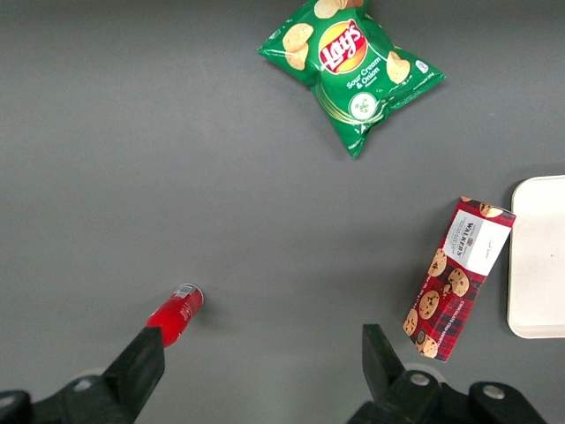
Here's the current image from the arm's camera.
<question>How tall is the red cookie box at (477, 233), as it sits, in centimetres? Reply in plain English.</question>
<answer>It stands 9.1 cm high.</answer>
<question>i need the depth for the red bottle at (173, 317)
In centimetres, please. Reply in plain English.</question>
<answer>About 48.1 cm from the camera.</answer>
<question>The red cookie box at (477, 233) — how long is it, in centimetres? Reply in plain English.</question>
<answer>Estimated 23.5 cm.</answer>
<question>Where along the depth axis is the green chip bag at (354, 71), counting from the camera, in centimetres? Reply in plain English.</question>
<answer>The depth is 46.9 cm.</answer>
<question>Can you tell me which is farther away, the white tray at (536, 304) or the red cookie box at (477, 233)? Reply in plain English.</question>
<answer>It's the white tray.</answer>
